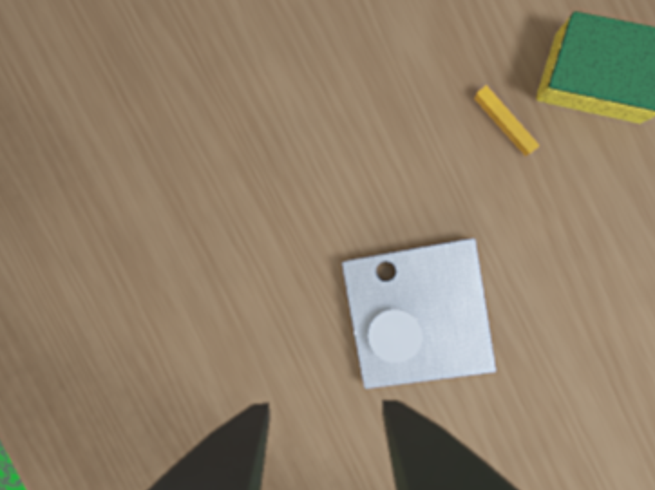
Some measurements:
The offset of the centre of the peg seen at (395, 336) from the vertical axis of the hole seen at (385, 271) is 0.055 m.
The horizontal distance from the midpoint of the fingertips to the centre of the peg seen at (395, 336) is 0.048 m.
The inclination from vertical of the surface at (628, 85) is 90°.
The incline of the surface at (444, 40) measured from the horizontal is 0°.
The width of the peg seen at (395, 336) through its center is 0.046 m.
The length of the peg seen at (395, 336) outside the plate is 0.011 m.
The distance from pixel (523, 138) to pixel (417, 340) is 0.188 m.
